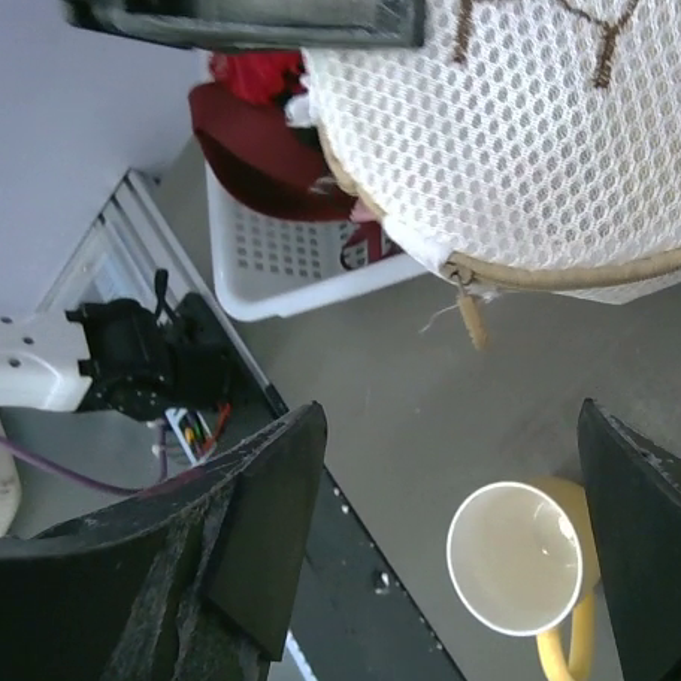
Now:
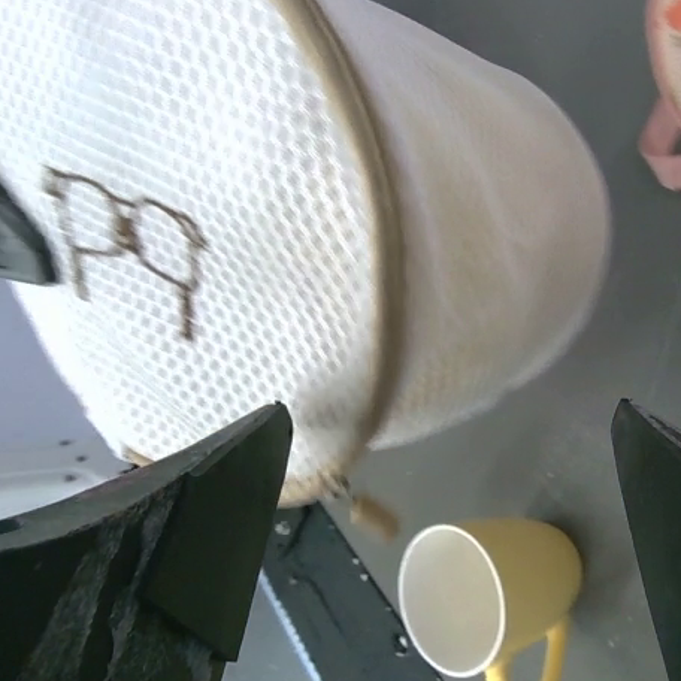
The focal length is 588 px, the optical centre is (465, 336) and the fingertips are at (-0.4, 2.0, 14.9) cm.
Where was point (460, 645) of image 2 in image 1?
[518, 601]
